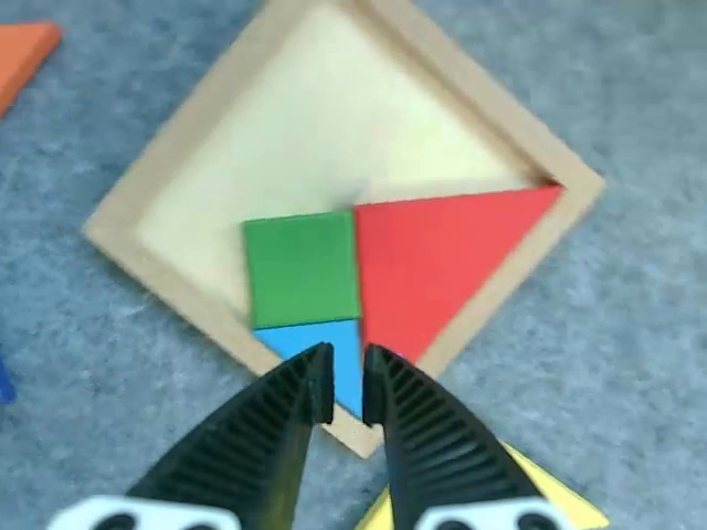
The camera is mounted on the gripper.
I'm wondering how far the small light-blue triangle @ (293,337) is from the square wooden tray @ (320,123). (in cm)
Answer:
The direct distance between the square wooden tray @ (320,123) and the small light-blue triangle @ (293,337) works out to 7.0 centimeters.
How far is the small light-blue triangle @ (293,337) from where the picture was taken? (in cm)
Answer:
Relative to the camera, the small light-blue triangle @ (293,337) sits at a depth of 16.1 centimeters.
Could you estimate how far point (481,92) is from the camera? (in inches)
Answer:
From where the picture was taken, point (481,92) is about 6.2 inches away.
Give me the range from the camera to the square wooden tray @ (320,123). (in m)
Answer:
Along the camera's viewing axis, the square wooden tray @ (320,123) is 0.161 meters out.
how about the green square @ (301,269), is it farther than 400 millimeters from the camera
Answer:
nope
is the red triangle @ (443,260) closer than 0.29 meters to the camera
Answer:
yep
